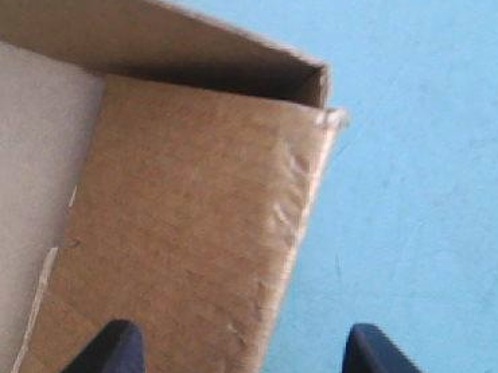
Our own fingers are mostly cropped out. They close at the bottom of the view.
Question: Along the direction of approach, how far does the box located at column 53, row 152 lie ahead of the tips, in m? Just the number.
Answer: 0.125

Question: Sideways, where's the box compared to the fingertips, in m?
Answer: 0.067 left

